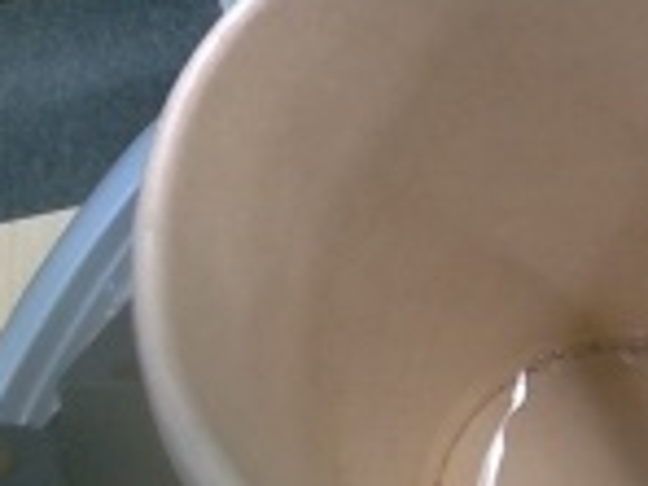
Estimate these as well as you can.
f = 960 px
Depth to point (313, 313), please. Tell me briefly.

Looks like 98mm.

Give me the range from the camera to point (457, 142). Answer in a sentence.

That's 114mm.

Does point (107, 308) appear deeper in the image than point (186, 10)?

no

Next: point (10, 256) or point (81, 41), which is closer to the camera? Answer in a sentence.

Point (10, 256) is nearer the lens.

